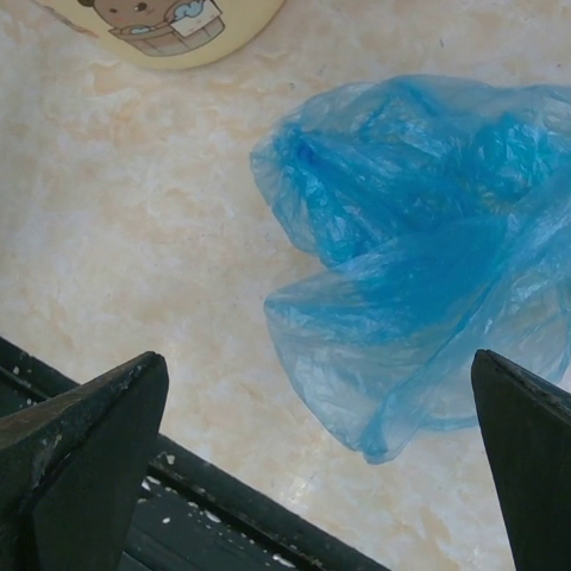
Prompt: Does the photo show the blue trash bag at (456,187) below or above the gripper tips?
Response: In the photo, the blue trash bag at (456,187) is above the gripper tips.

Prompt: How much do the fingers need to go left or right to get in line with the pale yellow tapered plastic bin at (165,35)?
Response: About 11.5 cm left.

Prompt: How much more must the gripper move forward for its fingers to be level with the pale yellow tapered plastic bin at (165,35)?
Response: Estimated 29.6 cm.

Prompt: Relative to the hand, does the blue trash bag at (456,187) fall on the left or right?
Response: Right, judging by the image.

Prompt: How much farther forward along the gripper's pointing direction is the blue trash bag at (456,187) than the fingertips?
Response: 18.6 cm or so.

